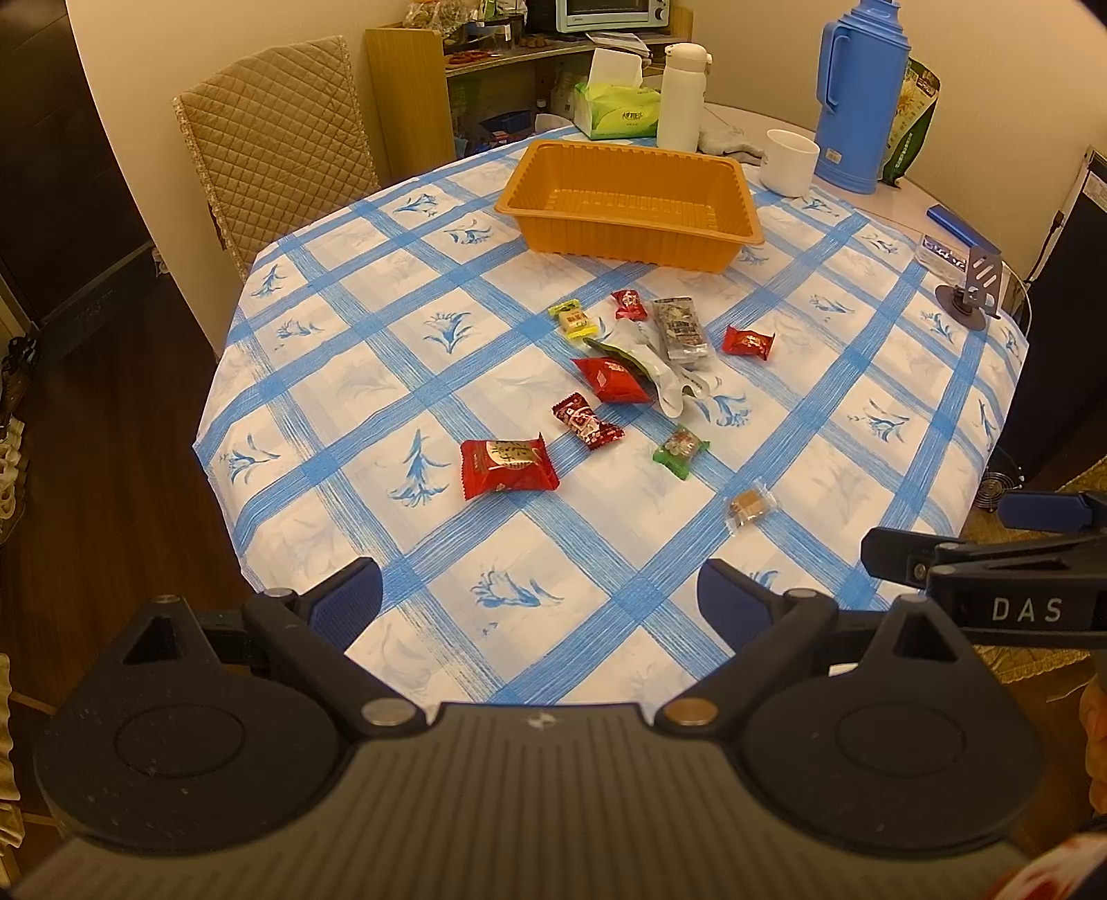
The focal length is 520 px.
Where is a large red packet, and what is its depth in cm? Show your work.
Pixel: (508, 467)
Edges: (460, 471), (550, 461)
Apparent span = √((550 - 460)² + (471 - 461)²) = 91 px
True span ≈ 6.4 cm
Depth = focal length · true span / apparent span = 520 · 6.4 / 91 = 36.6 cm
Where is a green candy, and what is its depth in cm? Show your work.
Pixel: (681, 451)
Edges: (667, 469), (693, 433)
Apparent span = √((693 - 667)² + (469 - 433)²) = 44 px
True span ≈ 3.4 cm
Depth = focal length · true span / apparent span = 520 · 3.4 / 44 = 40.2 cm
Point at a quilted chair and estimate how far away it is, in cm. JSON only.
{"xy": [276, 160], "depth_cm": 98.2}
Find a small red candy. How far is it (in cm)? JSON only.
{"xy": [587, 421], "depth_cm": 39.2}
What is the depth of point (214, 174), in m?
0.89
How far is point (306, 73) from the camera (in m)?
0.90
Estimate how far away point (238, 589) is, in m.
1.12
